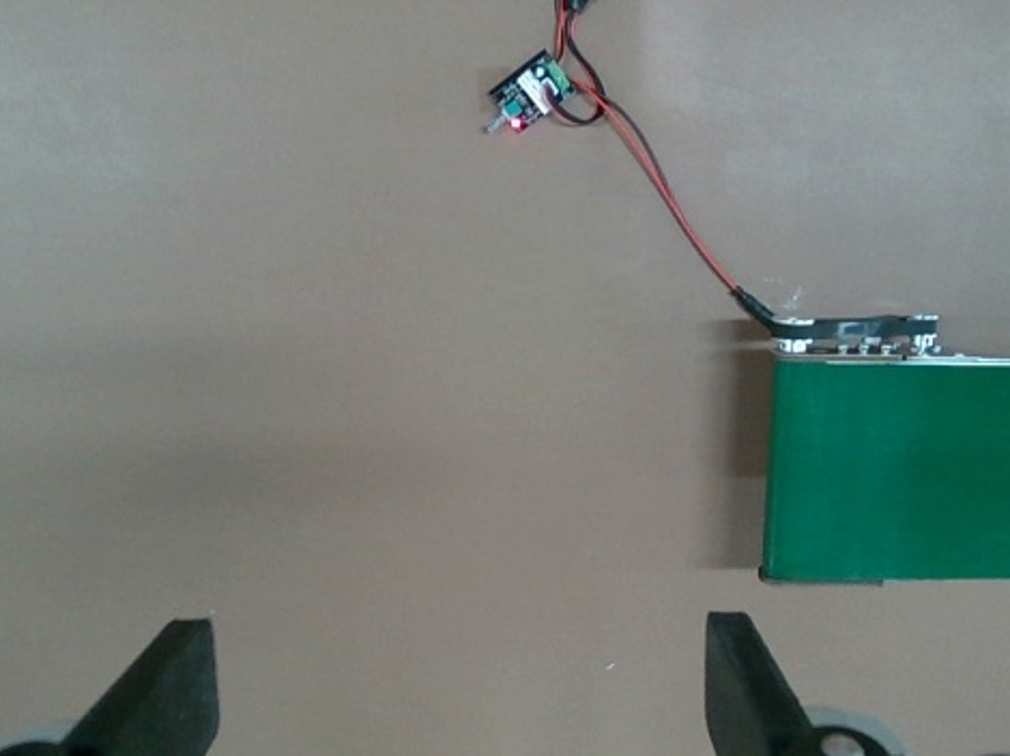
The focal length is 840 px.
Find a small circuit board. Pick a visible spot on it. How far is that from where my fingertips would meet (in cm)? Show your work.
Where the fingertips would meet: pixel (465, 635), depth ≈ 16.4 cm
Small circuit board: pixel (538, 86), depth ≈ 56.6 cm
Ahead = object depth - fingertip depth = 56.6 - 16.4 = 40.2 cm
Right of the fingertips ≈ 2.4 cm
Down from the fingertips ≈ -22.1 cm
Straight-line distance = √(ahead² + right² + down²) = √(40.2² + 2.4² + (-22.1)²) = 45.9 cm
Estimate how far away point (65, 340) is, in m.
0.594
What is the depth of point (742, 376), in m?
0.608
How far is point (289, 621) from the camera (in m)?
0.626
